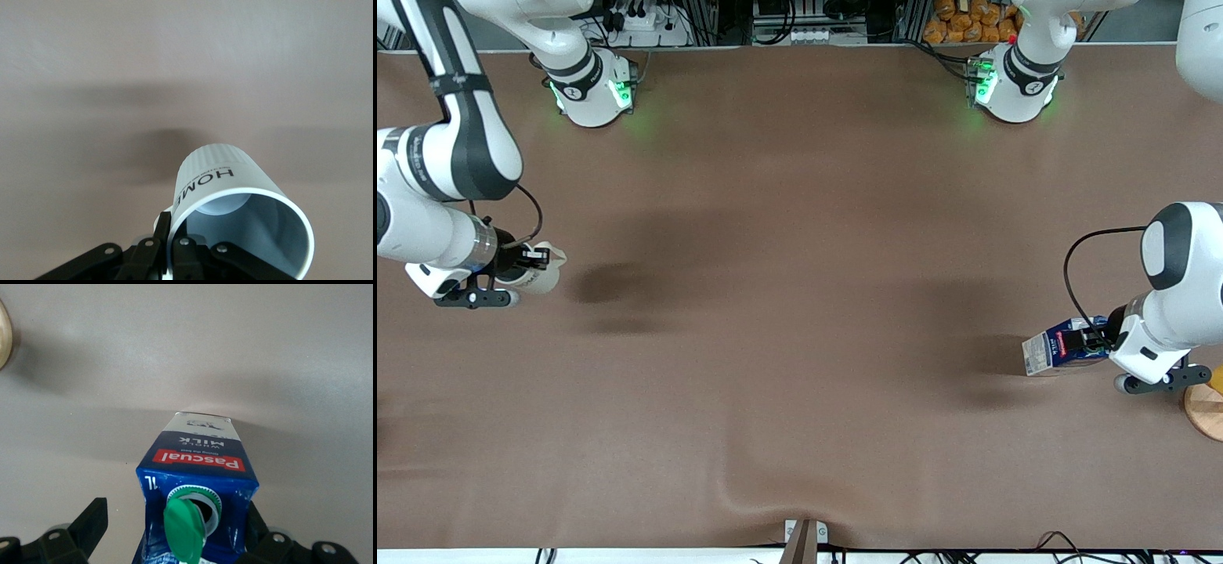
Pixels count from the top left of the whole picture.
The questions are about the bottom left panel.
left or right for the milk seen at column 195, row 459 Right.
